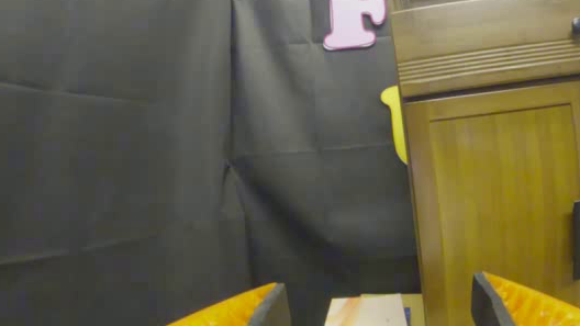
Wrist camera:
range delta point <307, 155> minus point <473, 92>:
58.9 cm
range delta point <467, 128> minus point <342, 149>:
-56.1 cm
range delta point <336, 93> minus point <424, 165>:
53.2 cm
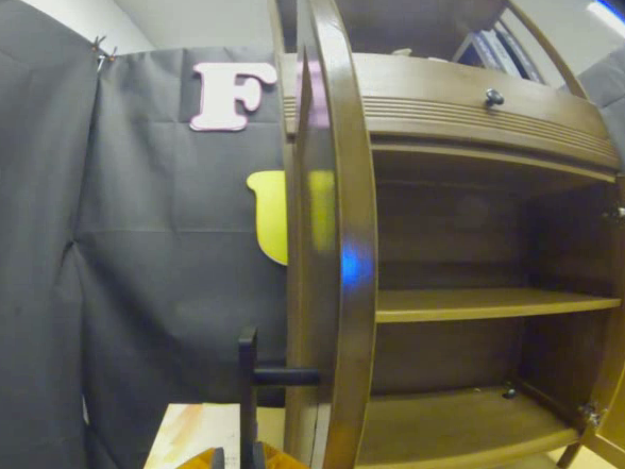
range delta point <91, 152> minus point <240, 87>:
-7.8 cm
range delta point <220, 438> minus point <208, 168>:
-24.5 cm
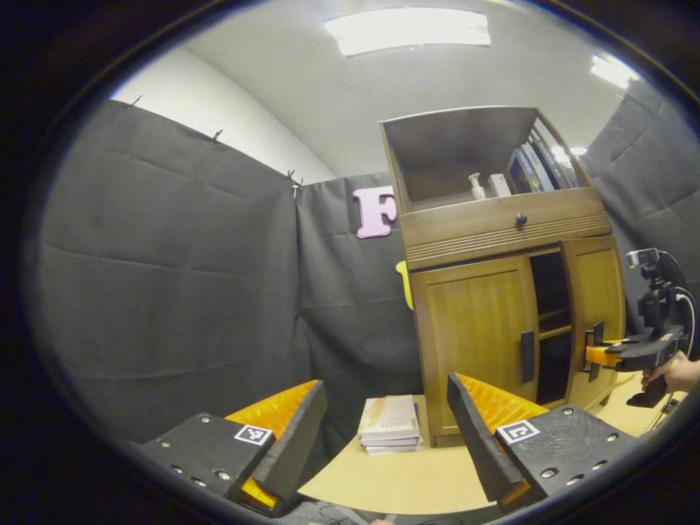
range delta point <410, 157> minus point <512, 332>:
43.7 cm
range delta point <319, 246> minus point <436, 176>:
24.3 cm
